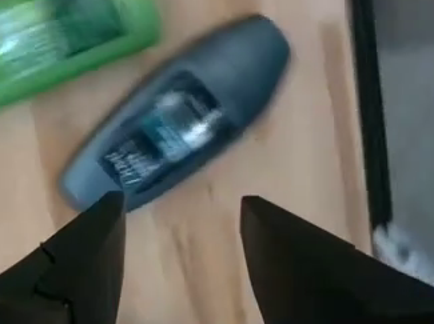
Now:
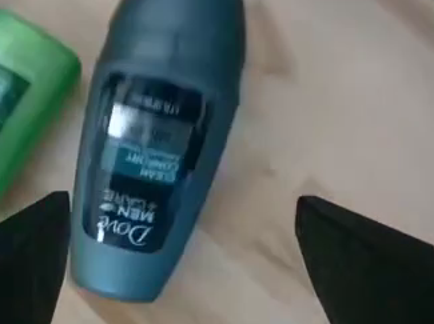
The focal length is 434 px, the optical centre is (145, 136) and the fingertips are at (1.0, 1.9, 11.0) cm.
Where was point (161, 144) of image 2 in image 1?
[183, 133]
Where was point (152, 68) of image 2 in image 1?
[213, 83]
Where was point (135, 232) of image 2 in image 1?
[127, 176]
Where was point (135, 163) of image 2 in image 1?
[160, 135]
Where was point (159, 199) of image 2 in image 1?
[157, 166]
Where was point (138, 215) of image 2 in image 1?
[137, 167]
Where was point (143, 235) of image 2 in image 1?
[130, 181]
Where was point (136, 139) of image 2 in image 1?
[170, 120]
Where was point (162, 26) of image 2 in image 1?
[234, 61]
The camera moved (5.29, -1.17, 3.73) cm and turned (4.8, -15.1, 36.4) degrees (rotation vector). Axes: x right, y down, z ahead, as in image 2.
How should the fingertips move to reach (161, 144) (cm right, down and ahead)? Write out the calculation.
Match in image 1: (183, 133)
Lens distortion: small
Corrected for the turn = (183, 133) rotated by (-4.8, 15.1, -36.4) degrees = (298, 108)
Parallax in x = 298 - 161 = 137 px
Pixels from centre = 298 - 145 = 153 px
Depth = (focal length * move right - pixels from centre * move ahead) / parallax = (434 * 5.29 - 153 * 3.73) / 137 = (2295.86 - 570.69) / 137 = 1725.17 / 137 = 12.6 cm
Right of the camera = (x - centre x) * depth / focal length = (161 - 145) * 12.6 / 434 = 0.5 cm
Down from the camera = (y - centre y) * depth / focal length = (144 - 136) * 12.6 / 434 = 0.2 cm
Offset = (right, down, depth) - fingertips = (0.5, 0.2, 12.6) - (1.0, 1.9, 11.0) = (-0.5, -1.7, 1.6) cm
Between the fingers? no
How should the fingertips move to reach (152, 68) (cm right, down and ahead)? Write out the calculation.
Match in image 1: (213, 83)
Lens distortion: small
Corrected for the turn = (213, 83) rotated by (-4.8, 15.1, -36.4) degrees = (291, 47)
Parallax in x = 291 - 152 = 139 px
Pixels from centre = 291 - 145 = 146 px
Depth = (focal length * move right - pixels from centre * move ahead) / parallax = (434 * 5.29 - 146 * 3.73) / 139 = (2295.86 - 544.58) / 139 = 1751.28 / 139 = 12.6 cm
Right of the camera = (x - centre x) * depth / focal length = (152 - 145) * 12.6 / 434 = 0.2 cm
Down from the camera = (y - centre y) * depth / focal length = (68 - 136) * 12.6 / 434 = -2.0 cm
Offset = (right, down, depth) - fingertips = (0.2, -2.0, 12.6) - (1.0, 1.9, 11.0) = (-0.8, -3.9, 1.6) cm
Between the fingers? no
